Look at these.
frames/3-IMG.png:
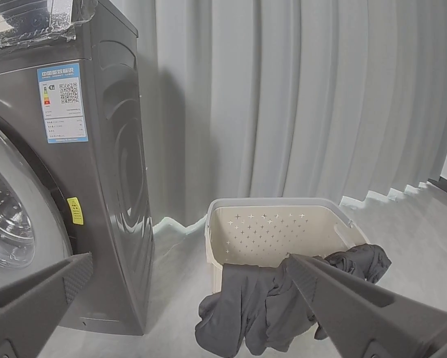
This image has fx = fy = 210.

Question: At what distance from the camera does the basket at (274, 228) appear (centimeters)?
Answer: 66.7 cm

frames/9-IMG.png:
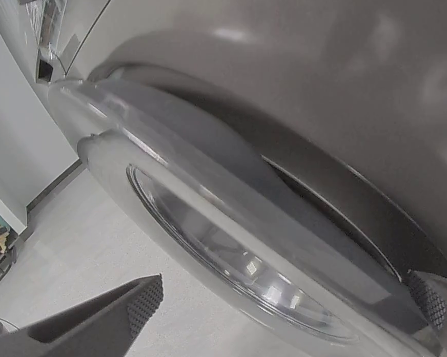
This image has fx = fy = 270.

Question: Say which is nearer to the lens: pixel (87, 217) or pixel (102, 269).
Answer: pixel (102, 269)

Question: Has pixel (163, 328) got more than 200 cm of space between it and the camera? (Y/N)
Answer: N

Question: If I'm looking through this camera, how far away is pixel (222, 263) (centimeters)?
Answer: 42.5 cm

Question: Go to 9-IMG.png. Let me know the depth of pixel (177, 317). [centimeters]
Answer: 88.2 cm

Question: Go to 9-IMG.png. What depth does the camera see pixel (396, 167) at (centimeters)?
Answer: 7.4 cm

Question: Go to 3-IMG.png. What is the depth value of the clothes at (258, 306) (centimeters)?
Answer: 40.0 cm

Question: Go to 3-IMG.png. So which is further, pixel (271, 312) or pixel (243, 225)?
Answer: pixel (243, 225)

